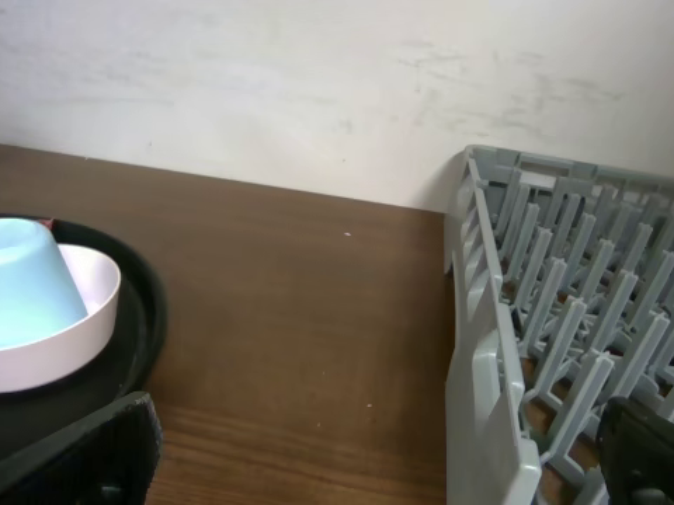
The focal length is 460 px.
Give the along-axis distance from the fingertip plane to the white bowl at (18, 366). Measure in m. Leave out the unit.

0.137

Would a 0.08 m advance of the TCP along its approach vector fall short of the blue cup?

yep

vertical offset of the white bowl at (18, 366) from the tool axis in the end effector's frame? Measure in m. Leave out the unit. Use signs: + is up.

-0.099

